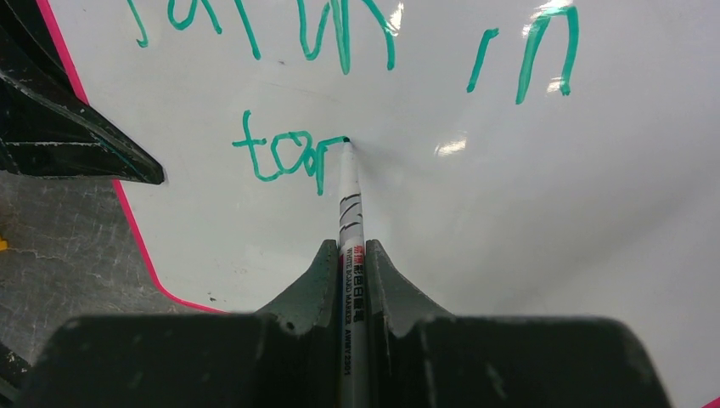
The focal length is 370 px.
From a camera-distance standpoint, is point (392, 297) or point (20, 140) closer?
point (392, 297)

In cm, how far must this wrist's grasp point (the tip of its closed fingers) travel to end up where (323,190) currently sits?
6.4

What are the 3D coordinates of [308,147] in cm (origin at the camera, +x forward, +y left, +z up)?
(19.1, 2.6, 3.0)

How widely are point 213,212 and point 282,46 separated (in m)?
0.122

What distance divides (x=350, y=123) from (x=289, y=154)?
0.040m

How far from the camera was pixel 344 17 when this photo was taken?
149 mm

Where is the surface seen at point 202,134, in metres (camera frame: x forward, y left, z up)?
(0.201, 0.086, 0.039)

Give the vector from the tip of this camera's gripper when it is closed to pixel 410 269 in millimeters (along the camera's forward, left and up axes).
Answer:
(79, -34, -23)

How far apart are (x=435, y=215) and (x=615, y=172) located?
8.5 centimetres

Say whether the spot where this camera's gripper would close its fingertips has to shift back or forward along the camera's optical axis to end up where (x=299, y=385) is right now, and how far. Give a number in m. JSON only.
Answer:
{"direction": "back", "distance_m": 0.095}

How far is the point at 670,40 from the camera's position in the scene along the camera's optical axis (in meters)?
0.130

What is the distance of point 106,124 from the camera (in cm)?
20.7

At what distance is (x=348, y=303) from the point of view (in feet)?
0.341

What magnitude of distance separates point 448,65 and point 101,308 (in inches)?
14.16

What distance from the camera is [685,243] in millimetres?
177

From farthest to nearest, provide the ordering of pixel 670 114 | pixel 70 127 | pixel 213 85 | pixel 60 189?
1. pixel 60 189
2. pixel 70 127
3. pixel 213 85
4. pixel 670 114

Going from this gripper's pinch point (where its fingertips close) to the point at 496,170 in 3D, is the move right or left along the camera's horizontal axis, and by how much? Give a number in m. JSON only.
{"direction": "right", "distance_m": 0.067}

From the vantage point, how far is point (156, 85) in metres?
0.188

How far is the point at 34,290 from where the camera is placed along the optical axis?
0.335 meters

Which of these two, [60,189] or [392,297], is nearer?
[392,297]

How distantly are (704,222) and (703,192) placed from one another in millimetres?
18

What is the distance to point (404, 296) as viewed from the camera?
0.089m

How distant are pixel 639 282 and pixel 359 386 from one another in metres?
0.192

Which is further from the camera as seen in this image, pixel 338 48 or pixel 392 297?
pixel 338 48

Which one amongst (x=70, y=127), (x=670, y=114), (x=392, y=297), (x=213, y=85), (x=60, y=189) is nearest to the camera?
(x=392, y=297)

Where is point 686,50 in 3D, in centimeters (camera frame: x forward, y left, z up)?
(13.1, -11.8, 5.6)

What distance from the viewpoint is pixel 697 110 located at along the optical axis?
141mm
